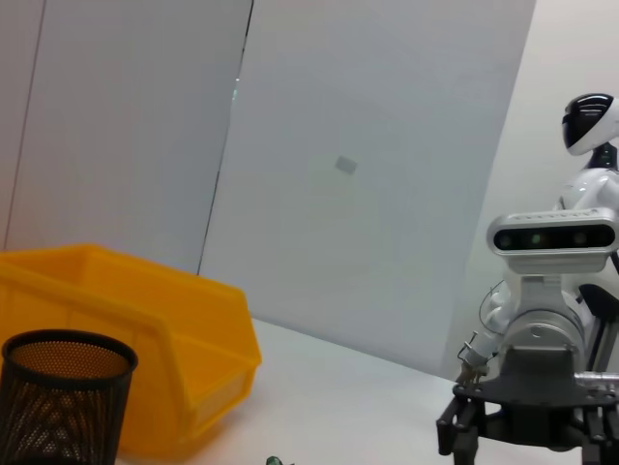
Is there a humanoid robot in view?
Yes, a humanoid robot is partly visible on the right.
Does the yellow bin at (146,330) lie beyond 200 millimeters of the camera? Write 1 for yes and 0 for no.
1
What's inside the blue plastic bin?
The plastic bin is yellow-orange, not blue.
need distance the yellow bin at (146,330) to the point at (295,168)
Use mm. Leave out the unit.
482
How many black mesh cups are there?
There is one black mesh cup.
